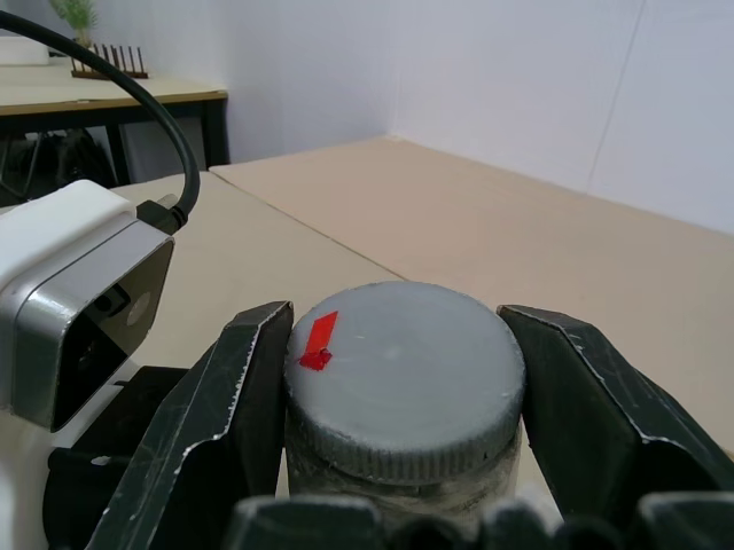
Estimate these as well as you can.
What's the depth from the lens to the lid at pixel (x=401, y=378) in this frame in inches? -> 3.2
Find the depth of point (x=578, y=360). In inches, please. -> 2.8
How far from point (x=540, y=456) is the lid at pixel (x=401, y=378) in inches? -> 1.2
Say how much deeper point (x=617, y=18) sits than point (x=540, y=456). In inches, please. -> 19.5
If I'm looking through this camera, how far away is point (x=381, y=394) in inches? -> 3.1
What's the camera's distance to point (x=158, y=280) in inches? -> 5.0
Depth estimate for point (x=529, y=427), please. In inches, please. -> 3.4
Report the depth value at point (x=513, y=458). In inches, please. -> 3.4
